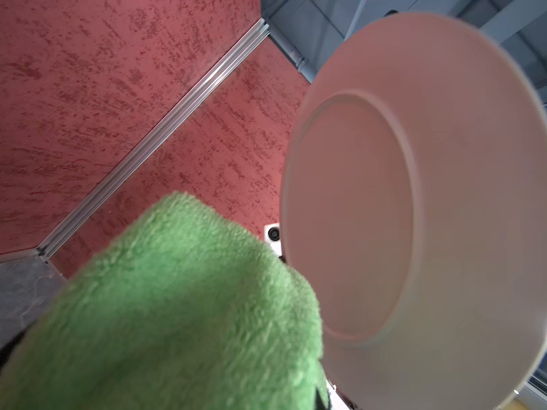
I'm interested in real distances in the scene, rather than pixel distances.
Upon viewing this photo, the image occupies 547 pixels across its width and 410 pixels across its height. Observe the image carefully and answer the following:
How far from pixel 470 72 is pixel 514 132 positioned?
30 mm

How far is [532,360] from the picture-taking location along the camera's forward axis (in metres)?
0.07

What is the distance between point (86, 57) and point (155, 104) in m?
0.23

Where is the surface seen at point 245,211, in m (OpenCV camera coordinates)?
(-0.089, 0.019, 0.746)

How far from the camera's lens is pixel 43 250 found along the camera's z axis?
0.72 m

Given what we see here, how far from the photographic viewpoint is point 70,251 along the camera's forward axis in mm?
752

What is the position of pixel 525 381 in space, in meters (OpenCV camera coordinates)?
(0.085, 0.055, 0.076)

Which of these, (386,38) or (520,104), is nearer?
(520,104)

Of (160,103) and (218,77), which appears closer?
(160,103)

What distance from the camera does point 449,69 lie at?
0.10 m

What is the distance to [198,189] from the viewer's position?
74.5cm

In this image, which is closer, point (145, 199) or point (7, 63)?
point (7, 63)

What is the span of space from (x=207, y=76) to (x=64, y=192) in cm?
50.2

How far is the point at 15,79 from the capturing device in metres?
0.36

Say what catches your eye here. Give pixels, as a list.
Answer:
- green cloth (181, 312)

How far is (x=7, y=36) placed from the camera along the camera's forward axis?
1.028ft

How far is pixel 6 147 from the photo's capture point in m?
0.43

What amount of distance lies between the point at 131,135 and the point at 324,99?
0.66m
